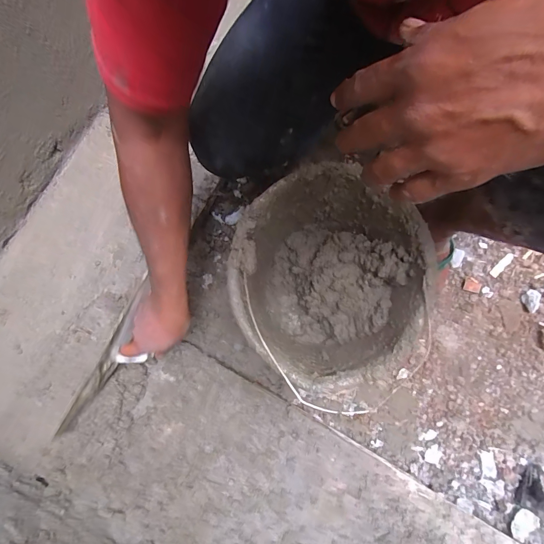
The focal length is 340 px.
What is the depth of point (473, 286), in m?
0.671
